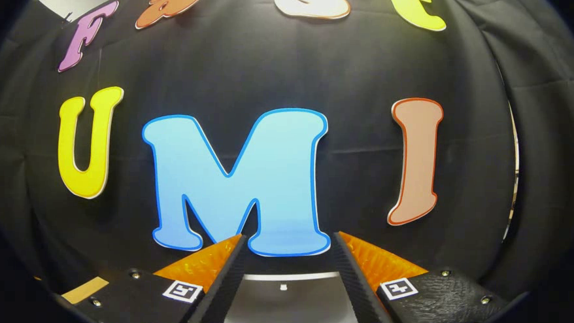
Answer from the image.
[INFO] point x=422, y=42 z distance from camera: 35.0 cm
[INFO] depth to point x=372, y=243: 36.7 cm
[INFO] distance from camera to point x=279, y=176: 34.2 cm
